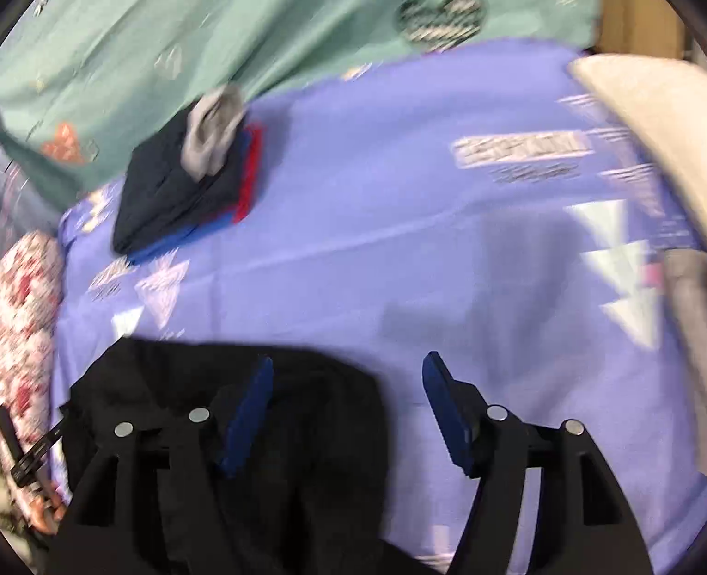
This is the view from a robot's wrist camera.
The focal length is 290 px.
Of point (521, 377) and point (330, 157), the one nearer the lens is point (521, 377).
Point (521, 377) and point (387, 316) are 11 centimetres apart.
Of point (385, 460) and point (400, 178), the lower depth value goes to point (385, 460).
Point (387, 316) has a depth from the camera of 21 centimetres.
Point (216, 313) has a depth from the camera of 26 centimetres.
